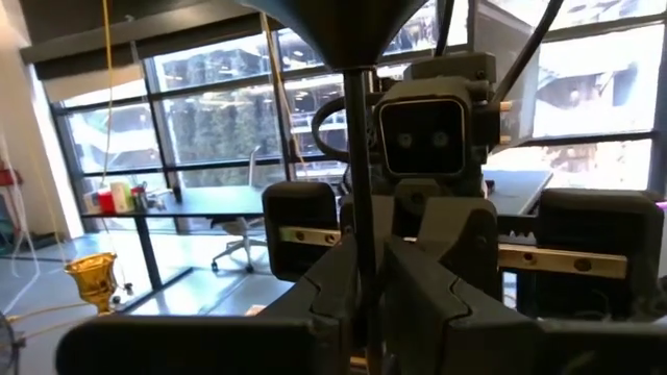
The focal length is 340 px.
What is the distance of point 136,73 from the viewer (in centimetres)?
370.5

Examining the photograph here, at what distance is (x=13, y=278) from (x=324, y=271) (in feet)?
15.06

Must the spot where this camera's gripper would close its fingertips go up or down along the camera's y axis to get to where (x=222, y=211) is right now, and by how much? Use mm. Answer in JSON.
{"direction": "down", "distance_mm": 107}

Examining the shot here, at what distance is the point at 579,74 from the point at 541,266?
3.31m

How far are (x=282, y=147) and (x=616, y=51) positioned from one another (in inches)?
116.26

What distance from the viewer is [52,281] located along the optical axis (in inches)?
123.33

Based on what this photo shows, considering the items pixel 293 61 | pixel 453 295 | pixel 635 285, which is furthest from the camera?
pixel 293 61

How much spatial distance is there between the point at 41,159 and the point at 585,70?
585.2 cm

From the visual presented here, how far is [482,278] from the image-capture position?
5.87 inches

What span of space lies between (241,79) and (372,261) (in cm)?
369.9

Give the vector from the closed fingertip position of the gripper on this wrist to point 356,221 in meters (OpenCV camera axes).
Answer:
(-0.004, -0.010, -0.011)

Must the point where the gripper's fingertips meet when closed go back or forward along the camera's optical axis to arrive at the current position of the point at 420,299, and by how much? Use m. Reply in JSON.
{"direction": "back", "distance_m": 0.039}

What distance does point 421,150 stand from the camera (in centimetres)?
18.3

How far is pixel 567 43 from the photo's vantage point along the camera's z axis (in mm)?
2671

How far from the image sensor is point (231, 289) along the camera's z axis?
270.8 cm

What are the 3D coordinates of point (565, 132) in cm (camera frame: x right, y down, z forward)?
(193.6, -49.1, 282.8)

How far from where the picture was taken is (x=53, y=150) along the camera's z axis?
4.18m

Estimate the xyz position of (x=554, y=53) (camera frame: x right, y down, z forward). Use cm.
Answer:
(177.2, -111.4, 270.9)

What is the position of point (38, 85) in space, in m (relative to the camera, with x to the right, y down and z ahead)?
(-3.637, -1.278, 4.065)

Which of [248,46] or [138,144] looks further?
[138,144]

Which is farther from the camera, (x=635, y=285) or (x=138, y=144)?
(x=138, y=144)

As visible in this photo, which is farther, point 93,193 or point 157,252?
point 157,252

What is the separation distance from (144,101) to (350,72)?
4451 mm

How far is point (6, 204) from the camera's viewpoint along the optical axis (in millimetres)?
4078

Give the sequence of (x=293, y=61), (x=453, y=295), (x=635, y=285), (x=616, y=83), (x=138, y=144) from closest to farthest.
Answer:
1. (x=453, y=295)
2. (x=635, y=285)
3. (x=616, y=83)
4. (x=293, y=61)
5. (x=138, y=144)

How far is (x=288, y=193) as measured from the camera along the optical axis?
0.20m

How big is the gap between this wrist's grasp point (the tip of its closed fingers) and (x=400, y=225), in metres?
0.08
